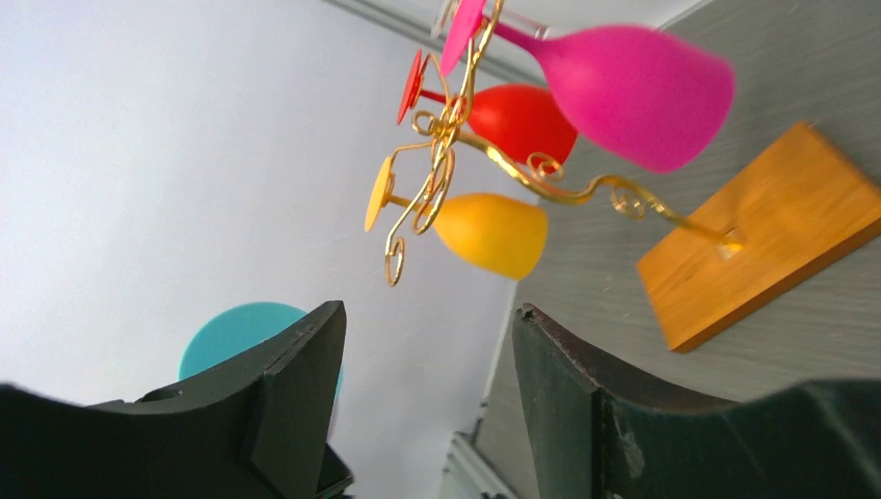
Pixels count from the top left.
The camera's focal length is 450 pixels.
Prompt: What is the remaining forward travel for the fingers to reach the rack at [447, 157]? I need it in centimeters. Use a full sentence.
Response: Along the gripper's pointing direction, the rack at [447, 157] lies ahead of the fingertips by 18.7 centimeters.

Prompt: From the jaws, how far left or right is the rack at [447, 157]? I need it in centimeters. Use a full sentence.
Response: In the left-right direction, the rack at [447, 157] is displaced from the claw by 1.3 centimeters to the right.

